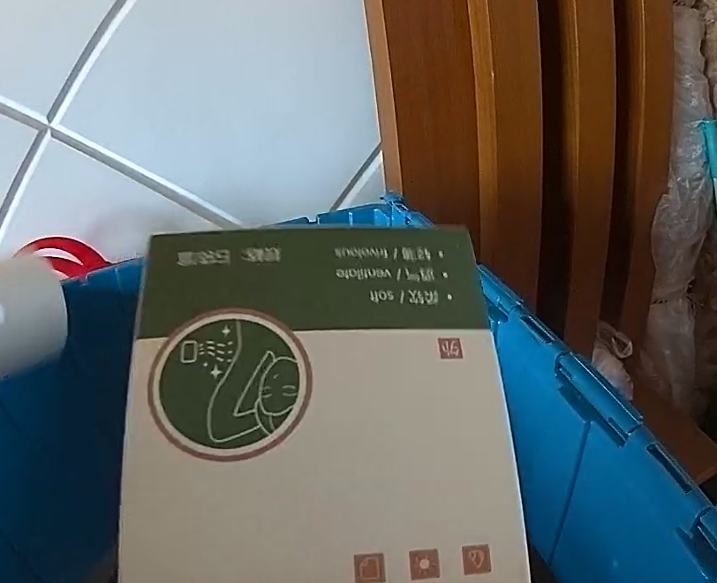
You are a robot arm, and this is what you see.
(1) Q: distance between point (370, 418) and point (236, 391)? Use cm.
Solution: 2.5 centimeters.
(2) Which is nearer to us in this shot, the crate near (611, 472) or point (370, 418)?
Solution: Point (370, 418).
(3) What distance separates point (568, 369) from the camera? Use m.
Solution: 0.252 meters.
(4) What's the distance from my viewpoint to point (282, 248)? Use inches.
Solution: 4.6 inches.
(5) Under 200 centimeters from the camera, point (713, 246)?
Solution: Yes.
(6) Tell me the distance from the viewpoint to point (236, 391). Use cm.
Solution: 9.7 centimeters.
